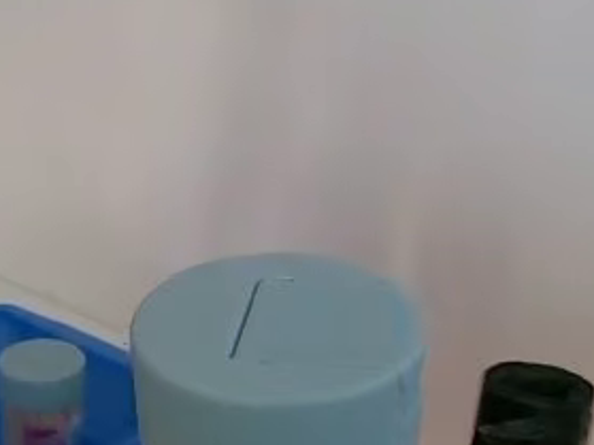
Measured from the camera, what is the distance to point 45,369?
46.4cm

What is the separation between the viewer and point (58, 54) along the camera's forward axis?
641 millimetres

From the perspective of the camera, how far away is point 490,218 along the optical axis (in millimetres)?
504

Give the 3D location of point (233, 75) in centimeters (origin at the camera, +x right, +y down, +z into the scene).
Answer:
(-4.4, -9.9, 56.9)

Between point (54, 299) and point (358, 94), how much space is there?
13.51 inches

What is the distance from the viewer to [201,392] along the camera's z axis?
0.112 meters

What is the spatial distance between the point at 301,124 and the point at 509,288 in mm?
168

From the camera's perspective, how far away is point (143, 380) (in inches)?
4.72

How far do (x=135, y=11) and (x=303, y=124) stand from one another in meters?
0.153

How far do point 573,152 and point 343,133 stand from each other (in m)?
0.142

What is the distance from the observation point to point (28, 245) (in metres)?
0.715

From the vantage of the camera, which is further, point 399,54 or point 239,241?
point 239,241

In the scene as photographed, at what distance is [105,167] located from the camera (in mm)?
647

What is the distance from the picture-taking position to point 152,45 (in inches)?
23.45

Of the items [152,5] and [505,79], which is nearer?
[505,79]

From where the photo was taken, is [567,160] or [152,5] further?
[152,5]

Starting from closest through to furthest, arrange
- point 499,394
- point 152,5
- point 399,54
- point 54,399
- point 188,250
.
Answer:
point 499,394, point 54,399, point 399,54, point 152,5, point 188,250

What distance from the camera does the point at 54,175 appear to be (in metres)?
0.677

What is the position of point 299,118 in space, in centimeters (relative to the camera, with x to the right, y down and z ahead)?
(0.1, -6.8, 55.2)

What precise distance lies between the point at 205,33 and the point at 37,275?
11.08 inches

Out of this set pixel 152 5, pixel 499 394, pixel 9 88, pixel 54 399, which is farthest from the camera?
pixel 9 88

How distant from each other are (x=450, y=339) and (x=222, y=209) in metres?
0.184

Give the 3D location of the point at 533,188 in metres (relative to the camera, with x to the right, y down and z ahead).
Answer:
(0.134, -0.019, 0.486)
